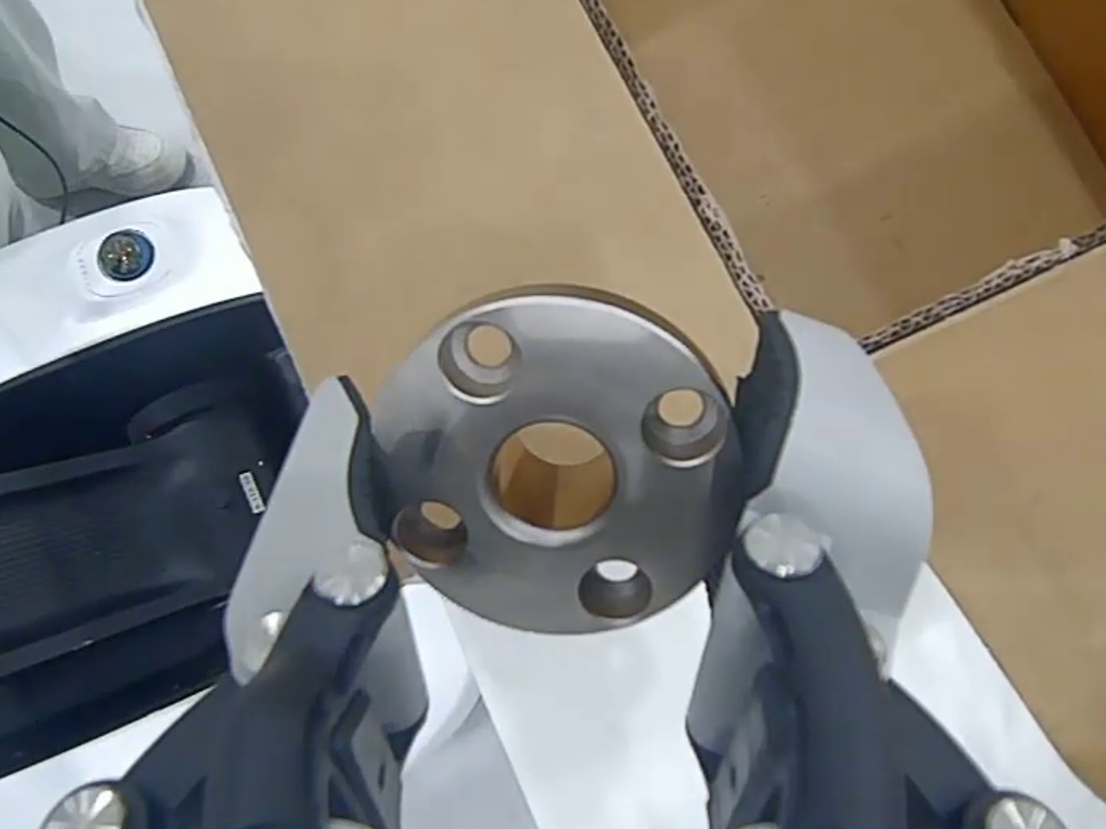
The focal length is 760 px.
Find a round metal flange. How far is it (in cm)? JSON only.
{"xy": [561, 451], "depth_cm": 12.3}
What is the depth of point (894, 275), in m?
0.365
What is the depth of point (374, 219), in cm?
20.1
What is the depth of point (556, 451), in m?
0.123
